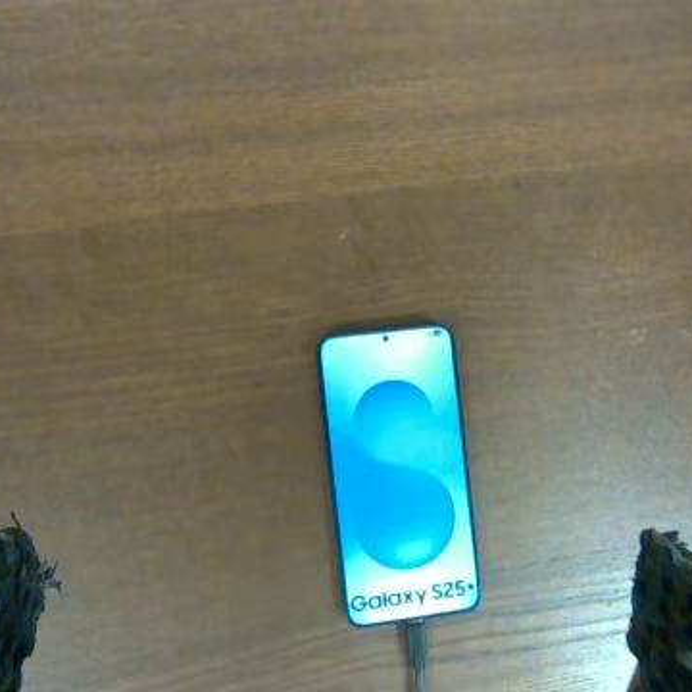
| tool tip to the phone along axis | 199 millimeters |
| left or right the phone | right |
